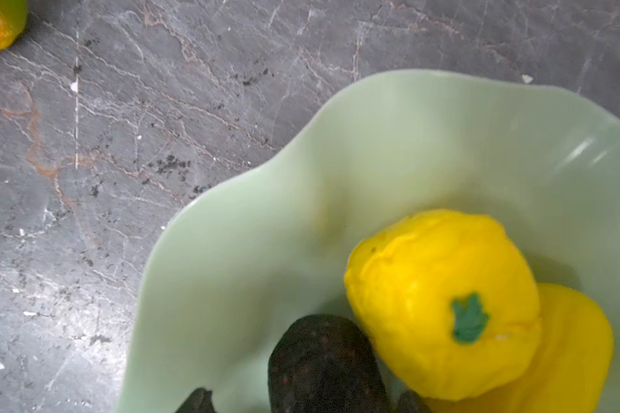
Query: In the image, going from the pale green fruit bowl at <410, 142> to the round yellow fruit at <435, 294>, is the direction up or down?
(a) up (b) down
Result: (b) down
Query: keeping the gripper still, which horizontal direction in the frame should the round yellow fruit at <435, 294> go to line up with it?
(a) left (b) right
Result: (a) left
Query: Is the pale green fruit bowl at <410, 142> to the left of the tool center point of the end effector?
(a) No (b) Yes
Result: (a) No
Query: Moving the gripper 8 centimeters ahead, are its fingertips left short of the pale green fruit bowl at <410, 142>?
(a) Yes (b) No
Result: (b) No
